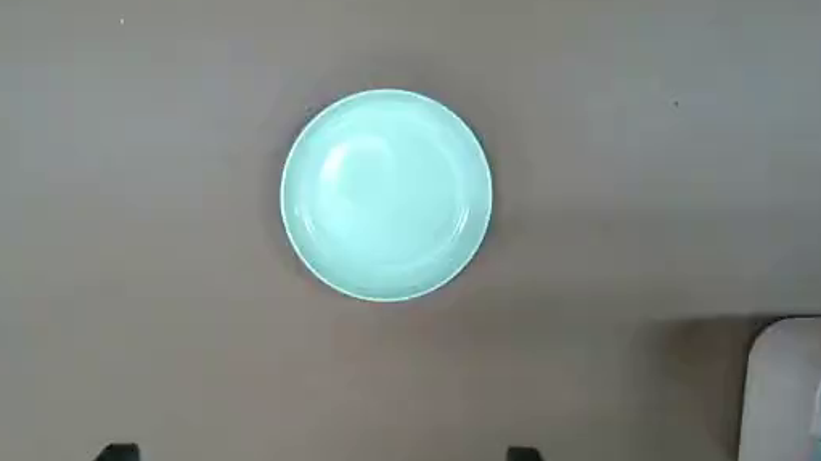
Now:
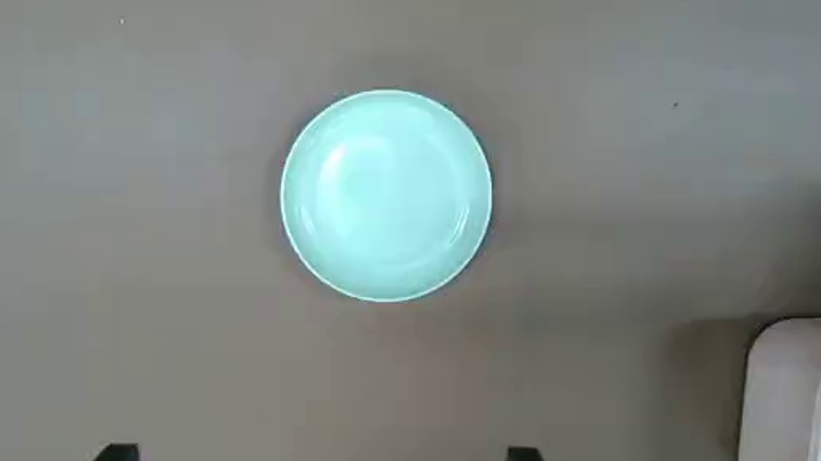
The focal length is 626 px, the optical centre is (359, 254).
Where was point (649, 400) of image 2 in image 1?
[649, 401]
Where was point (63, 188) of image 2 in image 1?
[62, 188]
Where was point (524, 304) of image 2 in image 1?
[524, 304]
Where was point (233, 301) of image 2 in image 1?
[233, 301]
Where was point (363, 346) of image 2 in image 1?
[363, 346]
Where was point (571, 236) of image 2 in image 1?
[570, 237]
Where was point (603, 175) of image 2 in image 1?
[603, 176]
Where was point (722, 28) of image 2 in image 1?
[721, 28]
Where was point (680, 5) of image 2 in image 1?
[679, 5]
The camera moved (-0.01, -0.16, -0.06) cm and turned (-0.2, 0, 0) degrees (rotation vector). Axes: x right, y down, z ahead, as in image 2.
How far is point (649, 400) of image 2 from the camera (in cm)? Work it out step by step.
Match in image 1: (649, 401)
Lens distortion: small
Without the rotation = (649, 401) rotated by (0.2, 0, 0) degrees = (649, 399)
Disparity in y = 399 - 400 = -1 px, too small to triangulate
Estimated depth ~ 64.5 cm
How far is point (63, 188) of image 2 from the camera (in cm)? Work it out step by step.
Match in image 1: (62, 188)
Lens distortion: small
Without the rotation = (62, 188) rotated by (0.2, 0, 0) degrees = (62, 186)
Disparity in y = 186 - 188 = -2 px, too small to triangulate
Estimated depth ~ 60.7 cm
